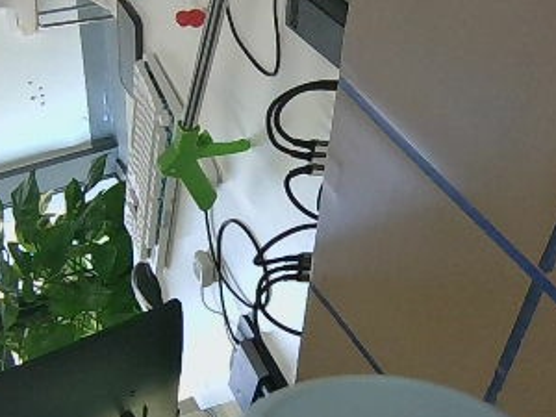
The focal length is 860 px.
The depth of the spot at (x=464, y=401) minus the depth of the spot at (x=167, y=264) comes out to -1371 millimetres.
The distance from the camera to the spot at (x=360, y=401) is 150 millimetres.
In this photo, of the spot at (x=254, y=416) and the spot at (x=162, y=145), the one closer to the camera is the spot at (x=254, y=416).
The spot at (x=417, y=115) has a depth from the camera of 604 millimetres.
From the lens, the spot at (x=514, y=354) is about 590 millimetres away.
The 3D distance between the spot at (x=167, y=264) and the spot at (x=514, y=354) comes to 996 millimetres.
